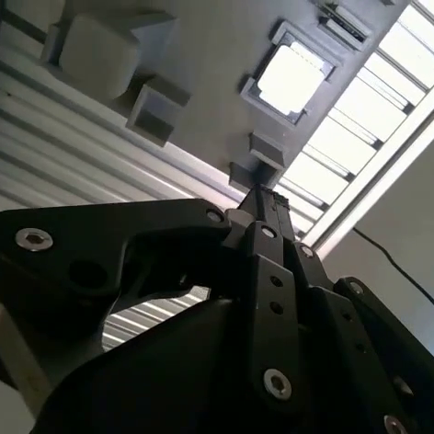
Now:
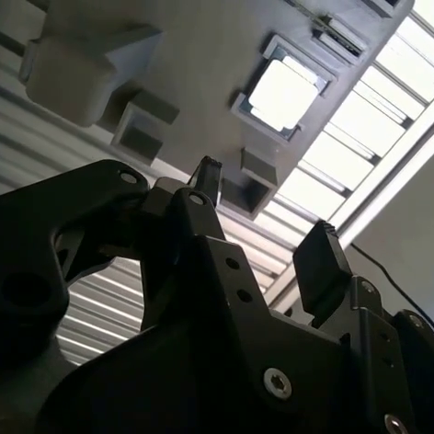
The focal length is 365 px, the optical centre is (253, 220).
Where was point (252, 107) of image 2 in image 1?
[260, 91]
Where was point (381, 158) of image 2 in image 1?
[383, 143]
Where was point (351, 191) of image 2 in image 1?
[354, 176]
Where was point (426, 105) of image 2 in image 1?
[426, 91]
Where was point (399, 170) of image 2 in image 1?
[401, 155]
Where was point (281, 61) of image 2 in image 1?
[289, 46]
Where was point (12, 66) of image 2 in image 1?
[31, 52]
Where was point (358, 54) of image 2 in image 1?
[362, 40]
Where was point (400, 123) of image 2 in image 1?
[402, 109]
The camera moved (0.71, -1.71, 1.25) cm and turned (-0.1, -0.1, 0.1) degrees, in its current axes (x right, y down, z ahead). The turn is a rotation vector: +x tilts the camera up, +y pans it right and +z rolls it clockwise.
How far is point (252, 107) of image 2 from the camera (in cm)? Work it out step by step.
Match in image 1: (260, 91)
Lens distortion: small
With the camera's turn undone = (260, 91) rotated by (0.1, 0.1, -0.1) degrees = (260, 90)
Disparity in y = 90 - 107 = -17 px
Pixels from centre = 90 - 220 = -130 px
Depth = (focal length * move down - pixels from centre * move ahead) / disparity = (365 * (-1.71) - (-130) * 1.25) / (-17) = (-624.15 - (-162.5)) / (-17) = -461.65 / (-17) = 27.2 cm
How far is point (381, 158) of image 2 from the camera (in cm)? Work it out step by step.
Match in image 1: (383, 143)
Lens distortion: small
With the camera's turn undone = (383, 143) rotated by (0.1, 0.1, -0.1) degrees = (384, 142)
Disparity in y = 142 - 158 = -16 px
Pixels from centre = 142 - 220 = -78 px
Depth = (focal length * move down - pixels from centre * move ahead) / disparity = (365 * (-1.71) - (-78) * 1.25) / (-16) = (-624.15 - (-97.5)) / (-16) = -526.65 / (-16) = 32.9 cm
